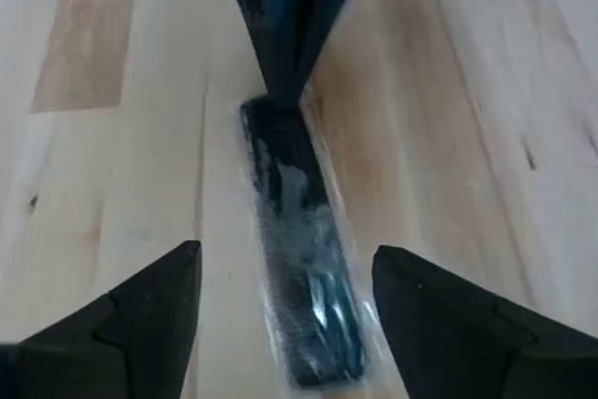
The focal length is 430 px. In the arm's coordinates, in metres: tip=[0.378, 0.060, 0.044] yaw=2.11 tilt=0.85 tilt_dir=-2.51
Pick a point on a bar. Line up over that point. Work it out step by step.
Bar: at (302, 263)
Spot straight below the gripper: (291, 305)
Gap right in the picture ≈ 0.005 m
Gap up in the picture ≈ 0.016 m
Picture right, in the arm's axes = (cos(yaw), sin(yaw)) = (cos(2.11), sin(2.11)) = (-0.513, 0.858)
Picture up, in the arm's axes = (-sin(yaw), cos(yaw)) = (-0.858, -0.513)
Move = gap right × picture right + gap up × picture up = 0.005 × (-0.513, 0.858) + 0.016 × (-0.858, -0.513) = (-0.016, -0.004) m
Target = tip + move = (0.378, 0.060) + (-0.016, -0.004) = (0.362, 0.056) m
Length of the move = √((-0.016)² + (-0.004)²) = 0.016 m
Lined up before the move (within 0.02 m)? 0.016 < 0.02, so yes
